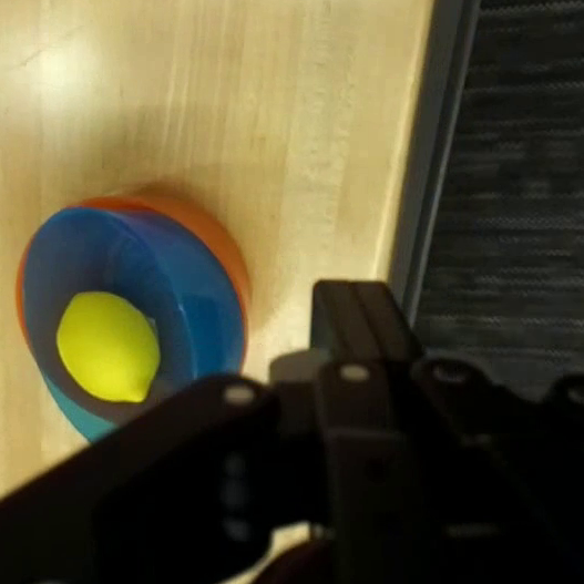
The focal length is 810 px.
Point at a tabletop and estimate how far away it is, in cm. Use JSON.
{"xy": [221, 48], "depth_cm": 37.5}
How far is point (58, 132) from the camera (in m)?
0.420
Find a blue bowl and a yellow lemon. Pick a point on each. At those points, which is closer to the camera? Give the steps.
Blue bowl: pixel (186, 292), depth ≈ 33.1 cm
Yellow lemon: pixel (106, 346), depth ≈ 38.1 cm
Depths: 33.1 < 38.1
Answer: blue bowl
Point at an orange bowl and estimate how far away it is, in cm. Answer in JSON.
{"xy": [224, 239], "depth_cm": 38.6}
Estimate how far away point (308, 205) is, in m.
0.382
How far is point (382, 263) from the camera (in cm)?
38.1
